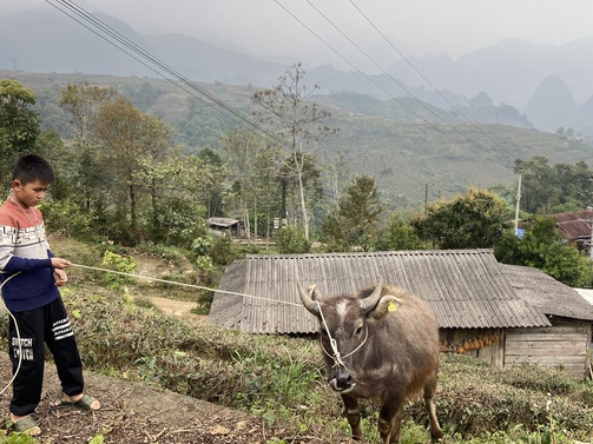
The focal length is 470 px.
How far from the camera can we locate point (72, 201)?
1152 inches

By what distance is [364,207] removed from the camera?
29563 mm

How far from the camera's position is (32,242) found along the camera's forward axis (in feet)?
12.2

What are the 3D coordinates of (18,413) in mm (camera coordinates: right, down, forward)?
(-2163, 1499, 3680)

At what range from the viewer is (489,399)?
644cm

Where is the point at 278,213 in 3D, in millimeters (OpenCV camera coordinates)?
(-1718, -800, 46730)

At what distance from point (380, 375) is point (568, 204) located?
6842cm

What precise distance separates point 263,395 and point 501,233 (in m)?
24.7

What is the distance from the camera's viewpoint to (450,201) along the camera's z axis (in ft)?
91.8

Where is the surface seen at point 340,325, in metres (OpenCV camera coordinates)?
(0.39, 0.93, 4.14)

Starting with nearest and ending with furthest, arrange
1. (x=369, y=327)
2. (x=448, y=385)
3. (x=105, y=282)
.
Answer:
(x=369, y=327)
(x=448, y=385)
(x=105, y=282)

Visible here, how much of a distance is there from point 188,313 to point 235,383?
14.9m

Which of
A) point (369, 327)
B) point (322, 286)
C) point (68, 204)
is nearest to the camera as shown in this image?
point (369, 327)

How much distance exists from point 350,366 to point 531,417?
12.9 ft

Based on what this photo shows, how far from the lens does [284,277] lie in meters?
15.1

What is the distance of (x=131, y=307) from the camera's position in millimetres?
8311

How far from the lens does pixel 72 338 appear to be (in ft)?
13.2

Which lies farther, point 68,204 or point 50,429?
point 68,204

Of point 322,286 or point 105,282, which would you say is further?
point 105,282

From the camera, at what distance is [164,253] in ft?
91.5

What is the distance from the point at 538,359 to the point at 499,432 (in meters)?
10.1

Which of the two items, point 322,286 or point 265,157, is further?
point 265,157

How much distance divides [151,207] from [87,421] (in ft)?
97.9
